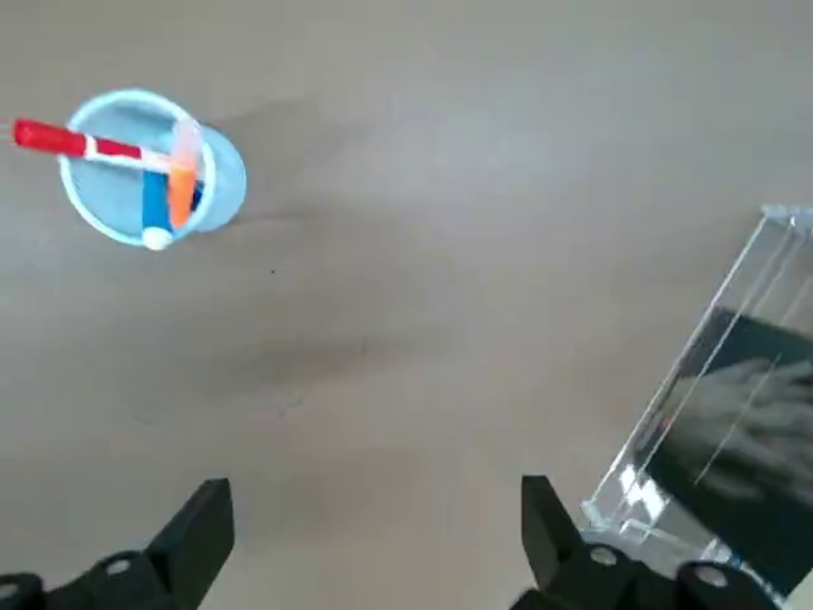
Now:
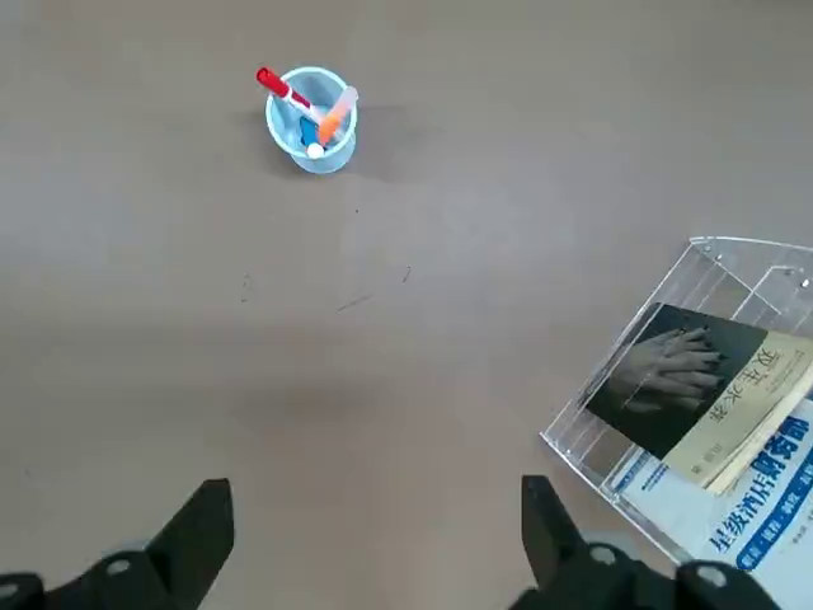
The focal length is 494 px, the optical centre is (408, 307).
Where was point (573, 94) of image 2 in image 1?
[558, 23]
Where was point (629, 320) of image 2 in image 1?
[685, 339]
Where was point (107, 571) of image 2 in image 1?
on the gripper
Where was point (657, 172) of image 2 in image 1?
[703, 118]
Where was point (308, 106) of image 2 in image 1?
[136, 154]
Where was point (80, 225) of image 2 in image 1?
out of view
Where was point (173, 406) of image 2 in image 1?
hidden
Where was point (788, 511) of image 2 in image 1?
out of view
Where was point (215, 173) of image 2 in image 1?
[56, 262]
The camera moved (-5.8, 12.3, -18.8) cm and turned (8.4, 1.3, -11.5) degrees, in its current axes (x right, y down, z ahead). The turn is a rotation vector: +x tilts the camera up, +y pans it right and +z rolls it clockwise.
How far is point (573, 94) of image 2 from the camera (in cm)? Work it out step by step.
Same point in image 1: (558, 23)
Lens distortion: small
Without the rotation = (558, 23) rotated by (-8.4, -1.3, 11.5) degrees = (580, 145)
Parallax in y = 145 - 94 = 51 px
Pixels from centre = 145 - 307 = -162 px
Depth = (focal length * move down - pixels from centre * move ahead) / parallax = (494 * 12.3 - (-162) * (-18.8)) / 51 = (6076.2 - 3045.6) / 51 = 3030.6 / 51 = 59.4 cm
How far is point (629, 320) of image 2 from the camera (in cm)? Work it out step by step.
Same point in image 1: (685, 339)
Lens distortion: small
Without the rotation = (685, 339) rotated by (-8.4, -1.3, 11.5) degrees = (659, 467)
Parallax in y = 467 - 320 = 147 px
Pixels from centre = 467 - 307 = 160 px
Depth = (focal length * move down - pixels from centre * move ahead) / parallax = (494 * 12.3 - 160 * (-18.8)) / 147 = (6076.2 - (-3008)) / 147 = 9084.2 / 147 = 61.8 cm
